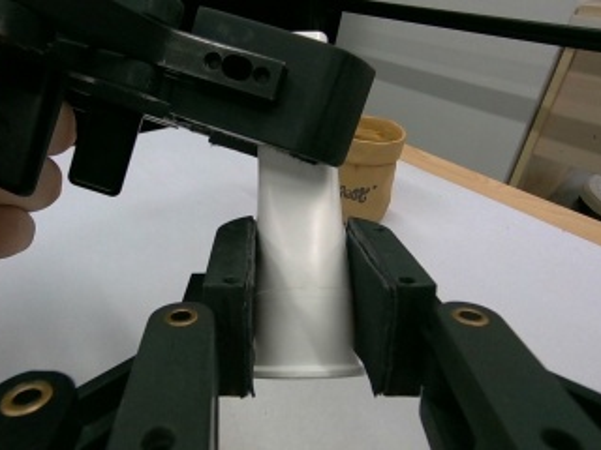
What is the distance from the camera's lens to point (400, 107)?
1608 mm

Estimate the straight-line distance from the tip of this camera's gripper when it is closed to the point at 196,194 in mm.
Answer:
285

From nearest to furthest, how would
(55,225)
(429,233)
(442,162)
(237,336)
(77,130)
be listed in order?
(237,336) < (77,130) < (55,225) < (429,233) < (442,162)

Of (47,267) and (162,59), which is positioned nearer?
(162,59)

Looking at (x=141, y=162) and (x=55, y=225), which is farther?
(x=141, y=162)

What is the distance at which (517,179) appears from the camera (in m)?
1.408

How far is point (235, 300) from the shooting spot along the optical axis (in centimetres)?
6.5

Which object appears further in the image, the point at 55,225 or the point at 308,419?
the point at 55,225

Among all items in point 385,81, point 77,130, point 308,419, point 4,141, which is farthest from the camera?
point 385,81

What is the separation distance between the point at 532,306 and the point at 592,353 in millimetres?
42

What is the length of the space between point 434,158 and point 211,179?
302 millimetres

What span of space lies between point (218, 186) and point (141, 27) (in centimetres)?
31.6

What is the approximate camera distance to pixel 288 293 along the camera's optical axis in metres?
0.079

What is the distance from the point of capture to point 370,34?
1592mm

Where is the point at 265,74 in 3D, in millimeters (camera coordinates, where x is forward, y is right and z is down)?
(72, -6, -27)

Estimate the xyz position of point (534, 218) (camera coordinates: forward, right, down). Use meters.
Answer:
(0.395, 0.214, -0.006)

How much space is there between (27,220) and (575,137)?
4.822 ft

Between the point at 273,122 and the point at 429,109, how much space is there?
1.582 m

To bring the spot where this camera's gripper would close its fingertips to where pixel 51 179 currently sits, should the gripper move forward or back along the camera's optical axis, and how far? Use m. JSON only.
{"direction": "forward", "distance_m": 0.036}

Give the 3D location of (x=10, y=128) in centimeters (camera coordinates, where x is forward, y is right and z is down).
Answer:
(9.6, -7.3, -2.5)

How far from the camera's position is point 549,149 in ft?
4.360

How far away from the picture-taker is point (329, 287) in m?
0.082

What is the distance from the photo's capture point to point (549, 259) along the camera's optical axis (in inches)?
13.43

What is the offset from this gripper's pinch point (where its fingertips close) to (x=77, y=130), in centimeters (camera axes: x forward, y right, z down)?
(3.3, -8.2, -4.2)

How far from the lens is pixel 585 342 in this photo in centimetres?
26.7

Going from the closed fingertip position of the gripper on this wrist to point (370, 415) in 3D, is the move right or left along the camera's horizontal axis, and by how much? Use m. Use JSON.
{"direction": "right", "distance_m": 0.036}

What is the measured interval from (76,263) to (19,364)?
88 millimetres
